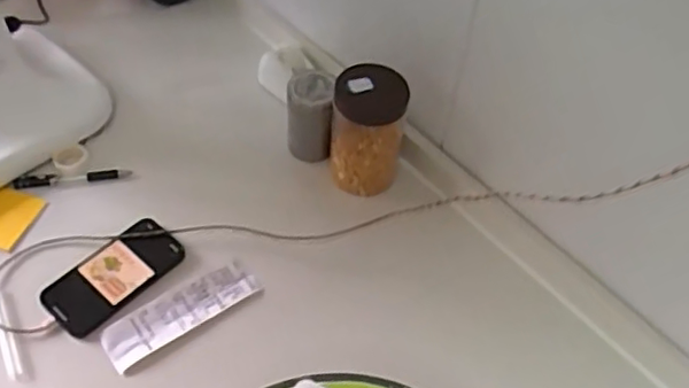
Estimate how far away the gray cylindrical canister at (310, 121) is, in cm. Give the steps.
Edges: (311, 69), (306, 162)
Physical size parallel to the image plane ~ 11.6 cm
Size in the image = sqrt((311 - 306)**2 + (162 - 69)**2) = 93 px
Focal length ~ 680 px
Depth = focal length * physical size / size in the image = 680 * 11.6 / 93 = 84.8 cm
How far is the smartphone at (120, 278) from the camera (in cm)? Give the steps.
Edges: (55, 320), (171, 235)
Physical size parallel to the image plane ~ 15.7 cm
Size in the image = sqrt((171 - 55)**2 + (320 - 235)**2) = 144 px
Depth = focal length * physical size / size in the image = 680 * 15.7 / 144 = 74.1 cm
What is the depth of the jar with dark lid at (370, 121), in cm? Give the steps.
Edges: (374, 63), (365, 196)
Physical size parallel to the image plane ~ 15.6 cm
Size in the image = sqrt((374 - 365)**2 + (196 - 63)**2) = 133 px
Depth = focal length * physical size / size in the image = 680 * 15.6 / 133 = 79.8 cm
